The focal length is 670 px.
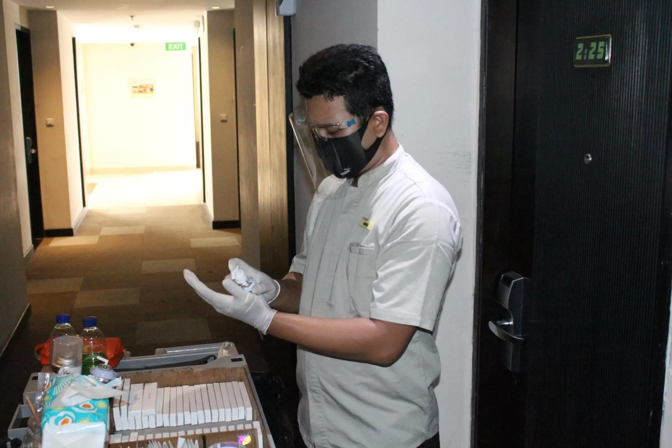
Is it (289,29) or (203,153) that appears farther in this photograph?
(203,153)

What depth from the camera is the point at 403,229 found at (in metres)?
1.34

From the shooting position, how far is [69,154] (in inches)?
320

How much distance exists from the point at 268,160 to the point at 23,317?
2504mm

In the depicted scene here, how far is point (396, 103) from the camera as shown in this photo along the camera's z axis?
1827 mm

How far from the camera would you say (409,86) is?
1.83 metres

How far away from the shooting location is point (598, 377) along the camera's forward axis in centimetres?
127

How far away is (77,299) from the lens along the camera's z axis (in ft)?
17.7

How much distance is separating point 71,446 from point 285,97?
1961 mm

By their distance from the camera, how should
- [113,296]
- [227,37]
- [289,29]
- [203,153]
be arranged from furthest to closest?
[203,153] > [227,37] > [113,296] > [289,29]

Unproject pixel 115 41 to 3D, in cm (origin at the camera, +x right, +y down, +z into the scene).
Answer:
(-435, -360, 1324)

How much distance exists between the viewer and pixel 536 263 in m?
1.45

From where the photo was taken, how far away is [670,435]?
1139 millimetres

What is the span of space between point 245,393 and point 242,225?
13.7ft

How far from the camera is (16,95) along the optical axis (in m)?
6.73

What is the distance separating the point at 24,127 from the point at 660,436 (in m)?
7.83

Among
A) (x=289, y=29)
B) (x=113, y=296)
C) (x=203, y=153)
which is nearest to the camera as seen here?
(x=289, y=29)

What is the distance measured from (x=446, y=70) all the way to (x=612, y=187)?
743mm

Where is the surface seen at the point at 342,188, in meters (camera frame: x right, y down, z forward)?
(0.02, -0.09, 1.60)

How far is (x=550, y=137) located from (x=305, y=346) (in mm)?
666

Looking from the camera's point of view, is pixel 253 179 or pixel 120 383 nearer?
pixel 120 383

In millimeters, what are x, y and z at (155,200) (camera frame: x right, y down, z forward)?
(-2818, -369, 10469)
